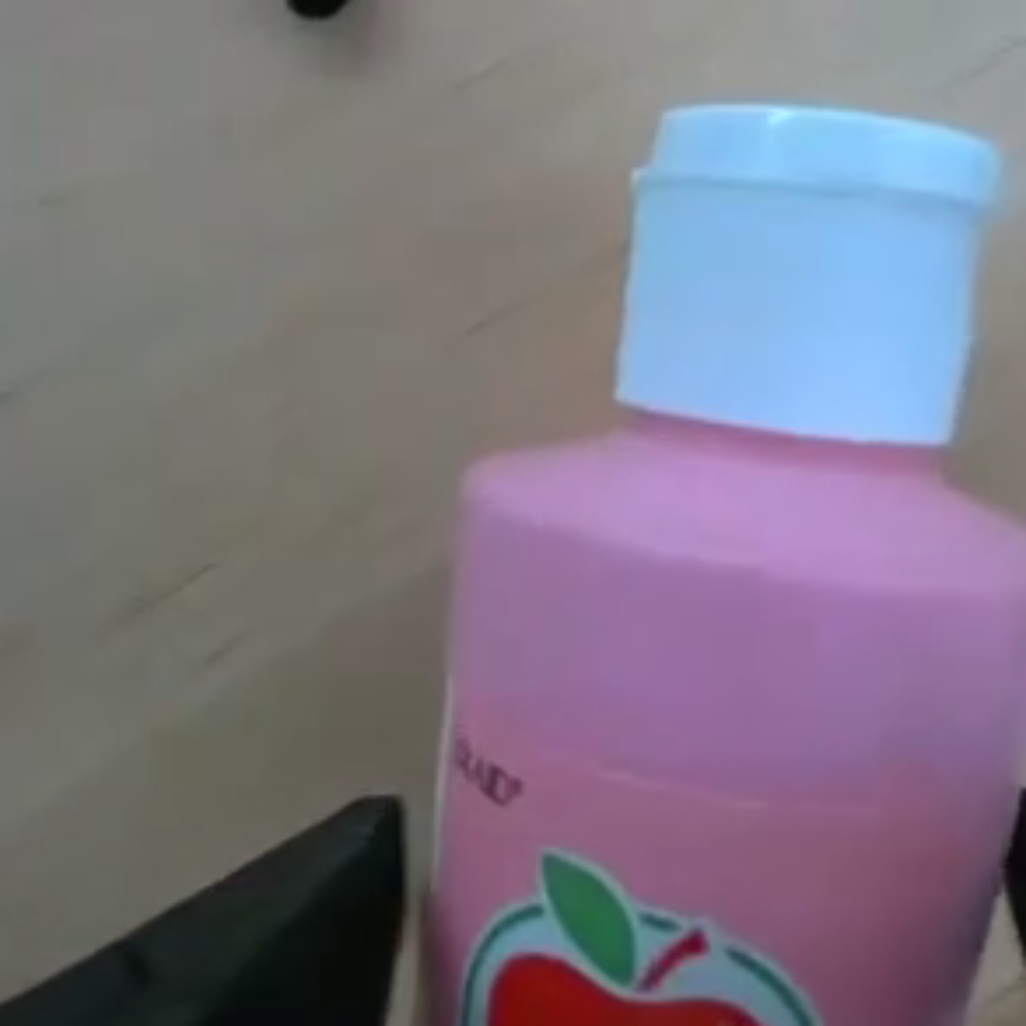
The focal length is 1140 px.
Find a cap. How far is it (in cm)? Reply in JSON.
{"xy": [803, 260], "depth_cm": 7.8}
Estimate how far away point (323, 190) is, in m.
0.105
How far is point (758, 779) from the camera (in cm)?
7.6
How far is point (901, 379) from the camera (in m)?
0.081
